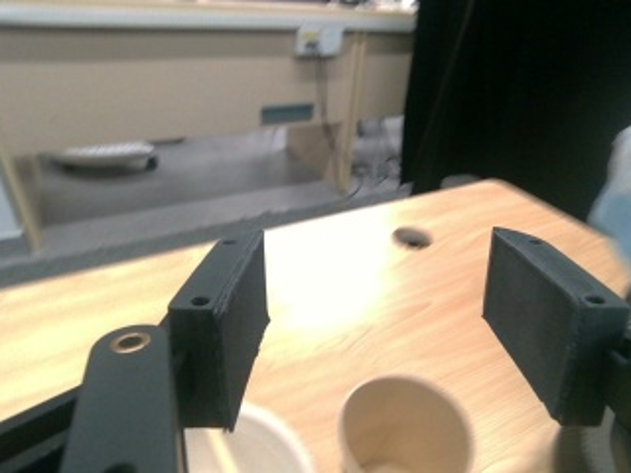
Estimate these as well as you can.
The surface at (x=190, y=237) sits 1.6 m from the camera.
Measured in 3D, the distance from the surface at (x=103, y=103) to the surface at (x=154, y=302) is 1.1 m.
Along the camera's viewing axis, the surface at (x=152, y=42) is 1.3 m out.
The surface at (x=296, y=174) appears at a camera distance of 2.1 m.
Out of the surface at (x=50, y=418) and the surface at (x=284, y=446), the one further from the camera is the surface at (x=284, y=446).
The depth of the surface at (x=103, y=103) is 1.3 m.
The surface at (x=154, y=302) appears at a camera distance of 0.4 m.
